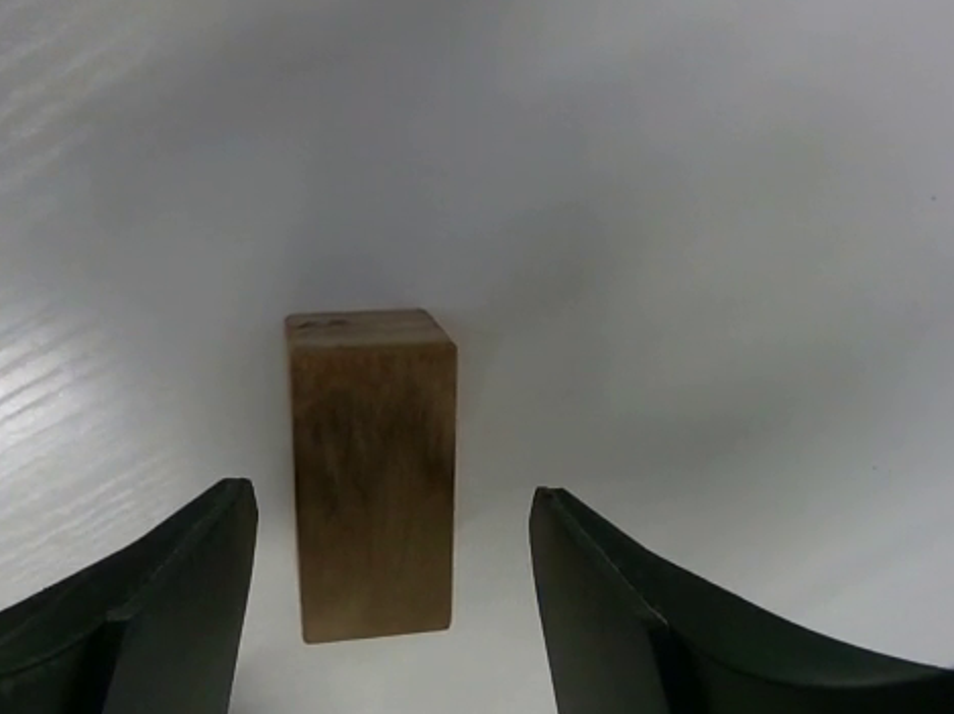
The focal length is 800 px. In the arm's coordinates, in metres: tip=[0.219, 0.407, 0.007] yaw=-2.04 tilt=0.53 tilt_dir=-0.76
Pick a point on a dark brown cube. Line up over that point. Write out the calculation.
Dark brown cube: at (373, 373)
Where the gripper would land: (384, 514)
Offset right in the image: about -0.001 m
Offset up in the image: about 0.027 m
Image right, in the arm's axes = (cos(yaw), sin(yaw)) = (cos(-2.04), sin(-2.04)) = (-0.452, -0.892)
Image up, in the arm's axes = (-sin(yaw), cos(yaw)) = (0.892, -0.452)
Move = offset right * image right + offset up * image up = -0.001 * (-0.452, -0.892) + 0.027 * (0.892, -0.452) = (0.025, -0.011) m
New position = tip + move = (0.219, 0.407) + (0.025, -0.011) = (0.244, 0.396) m
Distance to move = sqrt(0.025^2 + (-0.011)^2) = 0.027 m
Lined up before moving (within 0.02 m)? 0.027 >= 0.02, so no
